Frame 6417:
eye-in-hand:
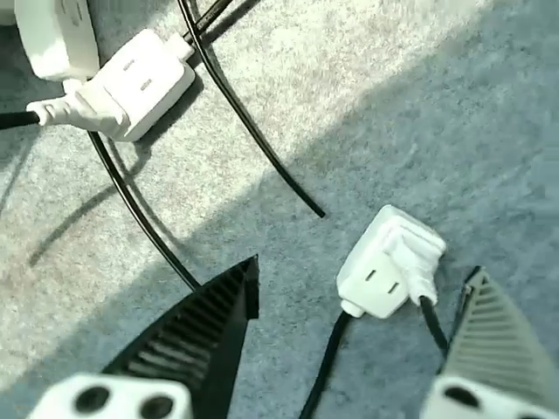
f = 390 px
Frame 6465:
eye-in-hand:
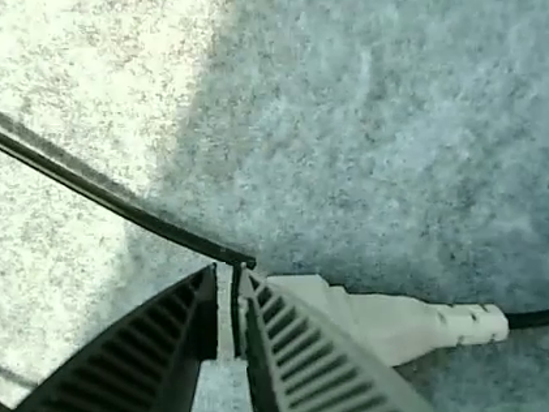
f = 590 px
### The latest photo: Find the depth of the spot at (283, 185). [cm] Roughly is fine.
Around 14 centimeters.

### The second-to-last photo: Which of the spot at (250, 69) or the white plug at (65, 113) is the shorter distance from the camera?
The white plug at (65, 113).

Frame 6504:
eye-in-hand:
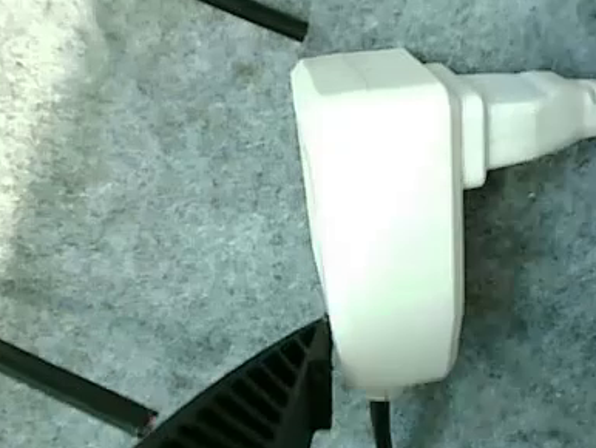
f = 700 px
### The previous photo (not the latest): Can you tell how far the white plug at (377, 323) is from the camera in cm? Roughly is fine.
Around 13 centimeters.

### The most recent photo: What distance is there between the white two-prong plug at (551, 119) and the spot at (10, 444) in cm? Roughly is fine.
Around 14 centimeters.

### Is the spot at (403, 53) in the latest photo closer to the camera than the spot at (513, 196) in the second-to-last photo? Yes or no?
Yes.

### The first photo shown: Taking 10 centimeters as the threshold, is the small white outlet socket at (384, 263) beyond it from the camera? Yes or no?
Yes.

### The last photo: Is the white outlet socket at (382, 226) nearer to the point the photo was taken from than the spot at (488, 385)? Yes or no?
Yes.

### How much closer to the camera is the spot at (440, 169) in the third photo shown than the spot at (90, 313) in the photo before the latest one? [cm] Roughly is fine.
6 centimeters.

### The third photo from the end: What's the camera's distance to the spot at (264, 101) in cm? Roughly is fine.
Around 20 centimeters.

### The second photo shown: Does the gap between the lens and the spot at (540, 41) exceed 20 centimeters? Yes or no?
No.

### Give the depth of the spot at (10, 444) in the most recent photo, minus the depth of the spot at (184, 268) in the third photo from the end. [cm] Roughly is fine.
-5 centimeters.

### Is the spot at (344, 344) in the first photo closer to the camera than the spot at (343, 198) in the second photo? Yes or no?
No.

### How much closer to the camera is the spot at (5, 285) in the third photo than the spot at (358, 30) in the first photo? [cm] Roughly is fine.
5 centimeters.

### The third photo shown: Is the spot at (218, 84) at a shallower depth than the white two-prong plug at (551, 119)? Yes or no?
No.

